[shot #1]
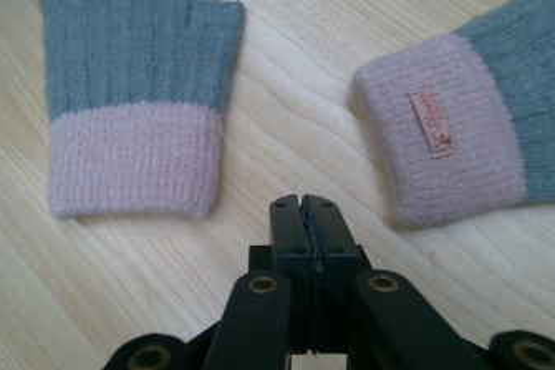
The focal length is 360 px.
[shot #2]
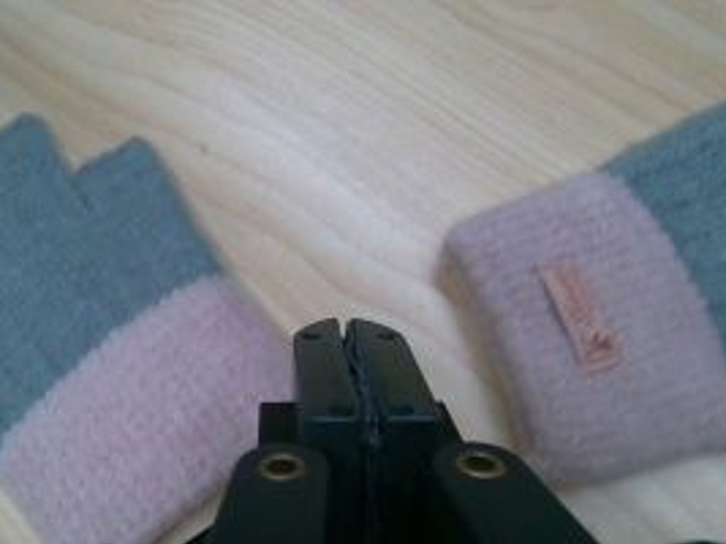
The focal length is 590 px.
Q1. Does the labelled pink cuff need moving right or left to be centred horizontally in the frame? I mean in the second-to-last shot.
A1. left

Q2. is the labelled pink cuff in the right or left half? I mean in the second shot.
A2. right

